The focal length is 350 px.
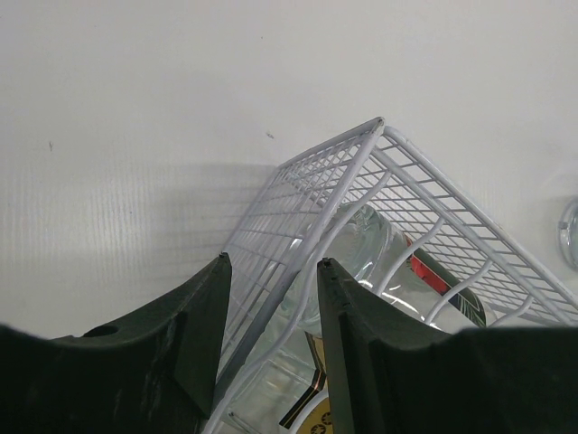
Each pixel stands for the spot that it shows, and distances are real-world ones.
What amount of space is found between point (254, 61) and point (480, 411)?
0.941 ft

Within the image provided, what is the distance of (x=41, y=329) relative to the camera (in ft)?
0.751

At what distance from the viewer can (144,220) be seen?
25.0 centimetres

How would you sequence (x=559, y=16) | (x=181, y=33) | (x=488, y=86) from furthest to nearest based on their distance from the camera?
1. (x=559, y=16)
2. (x=488, y=86)
3. (x=181, y=33)

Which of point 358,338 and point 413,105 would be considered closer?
point 358,338

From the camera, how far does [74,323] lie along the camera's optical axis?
0.235 meters

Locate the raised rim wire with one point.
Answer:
(312, 231)

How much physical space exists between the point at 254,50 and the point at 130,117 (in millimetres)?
108

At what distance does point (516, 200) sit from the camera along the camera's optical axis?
1.207 ft

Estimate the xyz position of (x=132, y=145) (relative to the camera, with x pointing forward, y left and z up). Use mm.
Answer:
(247, 112, 53)

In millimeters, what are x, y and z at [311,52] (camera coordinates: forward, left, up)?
(291, -16, 139)

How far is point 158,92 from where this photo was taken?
25.3cm

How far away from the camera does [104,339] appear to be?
0.066 meters

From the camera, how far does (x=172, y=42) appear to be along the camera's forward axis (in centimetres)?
25.6

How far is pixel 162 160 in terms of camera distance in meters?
0.254

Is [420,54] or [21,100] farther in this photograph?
[420,54]

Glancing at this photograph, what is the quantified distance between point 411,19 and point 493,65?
0.343 ft

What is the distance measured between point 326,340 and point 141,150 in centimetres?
20.1
